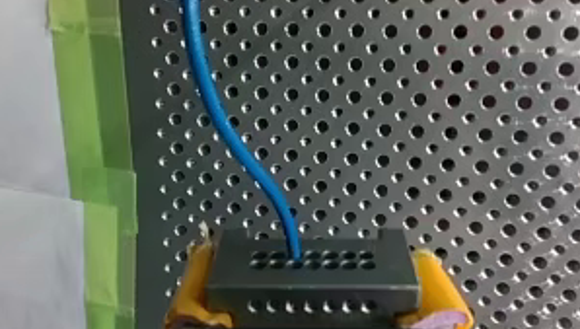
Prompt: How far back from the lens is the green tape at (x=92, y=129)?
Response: Its depth is about 41.4 centimeters.

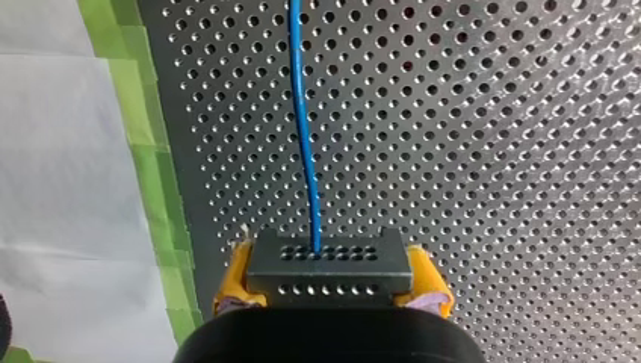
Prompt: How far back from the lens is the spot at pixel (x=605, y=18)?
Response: Its depth is about 33.0 centimeters.

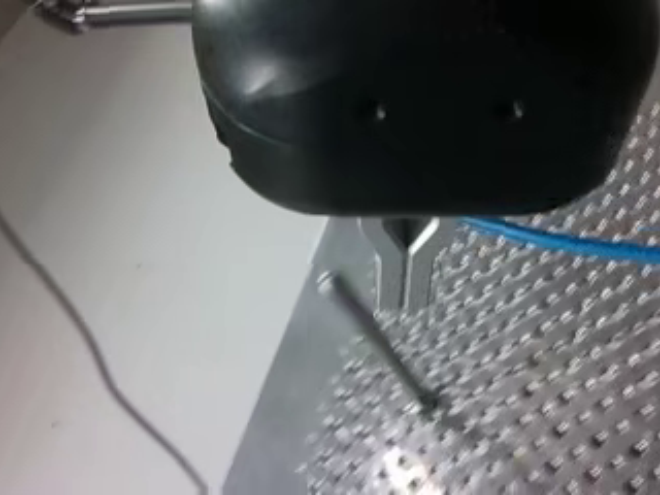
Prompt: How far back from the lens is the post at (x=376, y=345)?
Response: Its depth is about 30.4 centimeters.

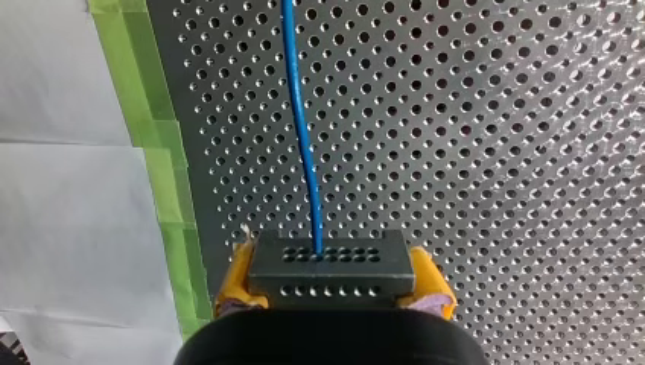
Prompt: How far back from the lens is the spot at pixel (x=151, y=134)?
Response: Its depth is about 42.9 centimeters.

